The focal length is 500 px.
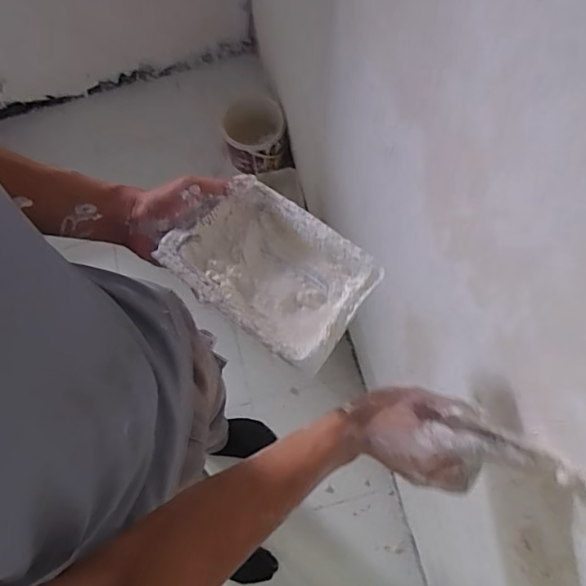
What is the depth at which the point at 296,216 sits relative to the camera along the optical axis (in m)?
0.473

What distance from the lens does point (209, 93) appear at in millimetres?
1546

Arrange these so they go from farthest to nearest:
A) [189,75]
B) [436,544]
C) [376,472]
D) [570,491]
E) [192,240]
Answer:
[189,75] > [376,472] > [436,544] > [192,240] > [570,491]

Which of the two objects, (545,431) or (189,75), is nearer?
(545,431)

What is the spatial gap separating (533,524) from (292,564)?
841 mm

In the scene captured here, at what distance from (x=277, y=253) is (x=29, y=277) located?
0.230 meters

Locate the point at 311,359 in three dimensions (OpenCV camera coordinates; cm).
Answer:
(1.6, 5.7, 43.2)

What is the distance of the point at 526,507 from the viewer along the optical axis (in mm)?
499

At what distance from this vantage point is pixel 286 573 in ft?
3.853

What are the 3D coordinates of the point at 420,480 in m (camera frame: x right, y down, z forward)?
(0.108, 0.160, 0.427)

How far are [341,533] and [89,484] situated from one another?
99.5 centimetres

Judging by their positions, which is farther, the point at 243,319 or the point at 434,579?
the point at 434,579

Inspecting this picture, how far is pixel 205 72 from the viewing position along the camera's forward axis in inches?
62.83

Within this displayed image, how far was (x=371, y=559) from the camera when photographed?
116.1cm

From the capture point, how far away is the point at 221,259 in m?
0.479

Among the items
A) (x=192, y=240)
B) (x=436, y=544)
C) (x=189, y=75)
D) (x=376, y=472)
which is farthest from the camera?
(x=189, y=75)

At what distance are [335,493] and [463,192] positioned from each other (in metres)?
0.994

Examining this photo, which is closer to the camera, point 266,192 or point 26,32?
point 266,192

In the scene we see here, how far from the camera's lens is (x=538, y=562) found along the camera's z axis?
0.491m

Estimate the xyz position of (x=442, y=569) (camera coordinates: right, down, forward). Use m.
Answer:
(0.323, 0.597, 1.085)

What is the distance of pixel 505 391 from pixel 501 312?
8.2cm

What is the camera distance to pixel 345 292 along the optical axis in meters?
0.465

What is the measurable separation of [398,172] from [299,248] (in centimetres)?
42.2
